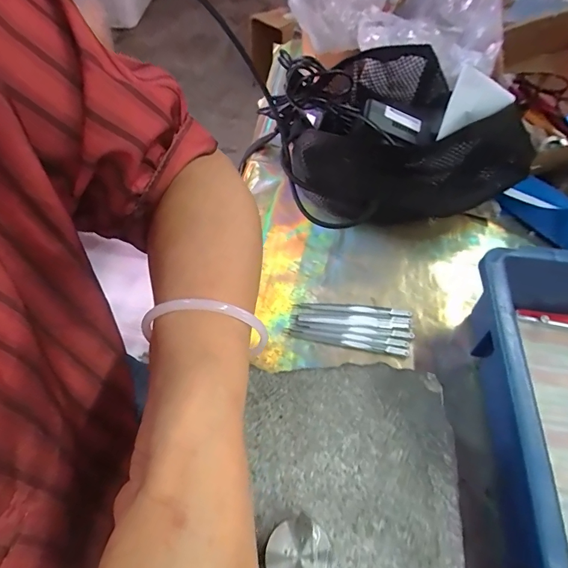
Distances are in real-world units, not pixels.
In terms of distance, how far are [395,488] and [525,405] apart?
0.093m

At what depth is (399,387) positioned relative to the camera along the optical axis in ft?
0.843

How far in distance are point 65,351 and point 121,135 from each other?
0.155 meters

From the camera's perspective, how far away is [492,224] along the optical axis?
0.428 m

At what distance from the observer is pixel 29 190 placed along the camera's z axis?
0.198 metres

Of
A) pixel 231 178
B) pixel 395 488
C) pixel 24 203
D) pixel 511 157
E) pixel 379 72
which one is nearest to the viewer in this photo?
pixel 24 203

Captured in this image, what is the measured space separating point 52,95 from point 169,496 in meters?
0.191

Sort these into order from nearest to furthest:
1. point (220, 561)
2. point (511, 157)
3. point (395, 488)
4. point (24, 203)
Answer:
point (220, 561), point (24, 203), point (395, 488), point (511, 157)

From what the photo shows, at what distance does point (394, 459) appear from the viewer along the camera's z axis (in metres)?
0.232

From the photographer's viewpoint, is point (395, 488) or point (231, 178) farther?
point (231, 178)

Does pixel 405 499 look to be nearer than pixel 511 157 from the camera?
Yes

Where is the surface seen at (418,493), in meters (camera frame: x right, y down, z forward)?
(0.078, 0.121, 0.221)

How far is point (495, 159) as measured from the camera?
37.9 centimetres

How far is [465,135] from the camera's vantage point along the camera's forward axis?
0.339 metres

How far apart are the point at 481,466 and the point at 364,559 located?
126 mm

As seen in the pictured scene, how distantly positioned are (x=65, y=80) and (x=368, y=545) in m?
0.289

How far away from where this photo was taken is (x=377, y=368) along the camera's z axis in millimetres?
265

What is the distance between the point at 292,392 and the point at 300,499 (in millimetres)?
63

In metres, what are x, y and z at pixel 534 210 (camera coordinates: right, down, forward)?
(0.259, -0.076, 0.396)

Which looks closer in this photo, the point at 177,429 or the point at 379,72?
the point at 177,429

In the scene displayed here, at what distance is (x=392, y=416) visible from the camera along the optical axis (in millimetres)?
247

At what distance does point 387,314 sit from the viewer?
35.1 centimetres

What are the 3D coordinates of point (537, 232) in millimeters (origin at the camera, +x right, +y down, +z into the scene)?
(270, -55, 408)
